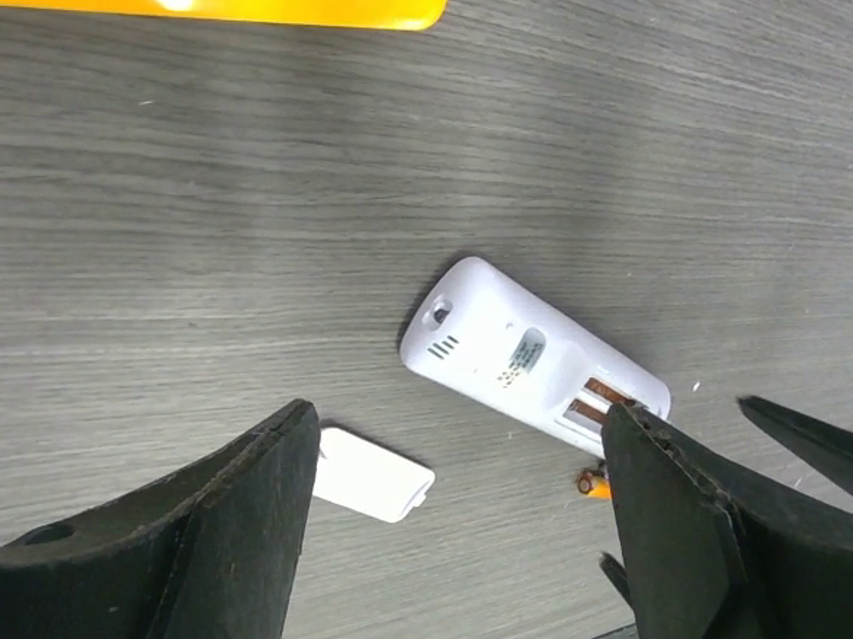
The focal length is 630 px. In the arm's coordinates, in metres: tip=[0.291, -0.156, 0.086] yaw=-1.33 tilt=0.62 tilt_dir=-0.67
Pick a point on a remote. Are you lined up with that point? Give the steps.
Remote: pixel (513, 350)
Going straight down, the gripper lands at: (358, 297)
Error right in the image ~ 0.048 m
Error up in the image ~ -0.023 m
Image right, in the arm's axes = (cos(yaw), sin(yaw)) = (cos(-1.33), sin(-1.33)) = (0.238, -0.971)
Image up, in the arm's axes = (-sin(yaw), cos(yaw)) = (0.971, 0.238)
Move = error right * image right + error up * image up = 0.048 * (0.238, -0.971) + (-0.023) * (0.971, 0.238) = (-0.011, -0.052) m
Target = tip + move = (0.291, -0.156) + (-0.011, -0.052) = (0.280, -0.208) m
Distance to move = sqrt((-0.011)**2 + (-0.052)**2) = 0.053 m
Lined up (within 0.02 m)? 0.053 >= 0.02, so no
